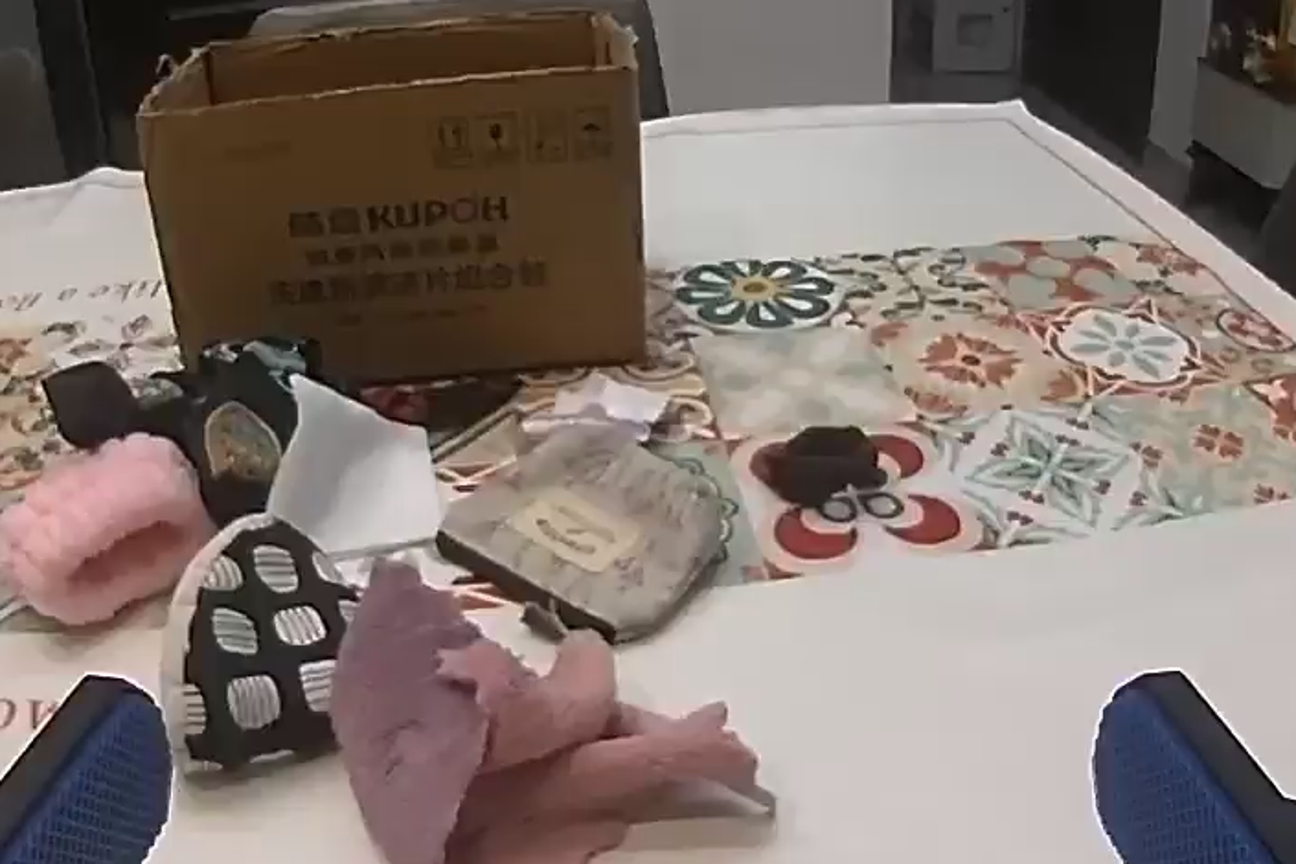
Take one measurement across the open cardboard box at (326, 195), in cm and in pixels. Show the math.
Physical size ≈ 23.1 cm
Edges: (150, 197), (643, 193)
Size in pixels = √((643 - 150)² + (197 - 193)²) = 493 px
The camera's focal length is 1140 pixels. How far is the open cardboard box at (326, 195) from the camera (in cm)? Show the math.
Distance = focal length · physical size / size in pixels = 1140 · 23.1 / 493 = 53.4 cm
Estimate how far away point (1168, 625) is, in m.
0.380
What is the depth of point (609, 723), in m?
0.335
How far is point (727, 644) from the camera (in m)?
0.389
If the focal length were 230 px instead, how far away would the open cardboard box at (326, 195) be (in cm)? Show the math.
Distance = focal length · physical size / size in pixels = 230 · 23.1 / 493 = 10.8 cm
